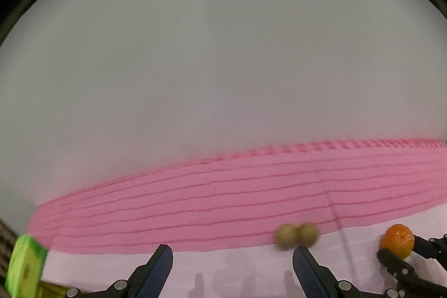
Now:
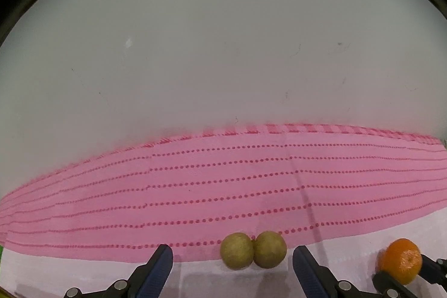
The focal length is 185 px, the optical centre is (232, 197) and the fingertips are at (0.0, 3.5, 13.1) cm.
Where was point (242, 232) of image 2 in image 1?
[288, 224]
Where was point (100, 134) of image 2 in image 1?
[159, 152]
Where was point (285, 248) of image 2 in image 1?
[318, 233]
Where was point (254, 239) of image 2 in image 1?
[296, 228]
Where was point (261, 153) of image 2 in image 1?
[293, 167]
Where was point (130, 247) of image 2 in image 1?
[201, 241]
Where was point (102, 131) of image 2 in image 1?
[162, 150]
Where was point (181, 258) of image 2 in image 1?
[245, 245]
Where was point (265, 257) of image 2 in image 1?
[305, 239]
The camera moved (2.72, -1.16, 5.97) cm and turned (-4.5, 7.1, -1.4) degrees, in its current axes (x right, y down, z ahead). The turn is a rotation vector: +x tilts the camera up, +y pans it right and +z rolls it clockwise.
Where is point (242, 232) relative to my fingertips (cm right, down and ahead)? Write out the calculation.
Match in image 1: (288, 224)
Lens distortion: small
Corrected for the turn = (288, 224) rotated by (4.5, -7.1, 1.4) degrees = (263, 210)
Disparity in y = 210 - 232 = -22 px
Pixels from centre = 210 - 197 = 13 px
Depth = (focal length · move down - pixels from centre · move ahead) / disparity = (185 · (-1.16) - 13 · 5.97) / (-22) = (-214.6 - 77.61) / (-22) = -292.21 / (-22) = 13.3 cm
Right of the camera = (x - centre x) · depth / focal length = (242 - 232) · 13.3 / 185 = 0.7 cm
Down from the camera = (y - centre y) · depth / focal length = (232 - 197) · 13.3 / 185 = 2.5 cm
Offset = (right, down, depth) - fingertips = (0.7, 2.5, 13.3) - (0.0, 3.5, 13.1) = (0.7, -1.0, 0.2) cm
If I closed now, would that point be between the fingertips? yes
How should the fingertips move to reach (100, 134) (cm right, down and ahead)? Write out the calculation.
Match in image 1: (159, 152)
Lens distortion: too large to triangulate
Estimated depth ≈ 18.6 cm
Right of the camera ≈ -17.1 cm
Down from the camera ≈ -8.1 cm
Offset = (right, down, depth) - fingertips = (-17.1, -8.1, 18.6) - (0.0, 3.5, 13.1) = (-17.1, -11.6, 5.5) cm
If I closed now, would that point be between the fingertips? no
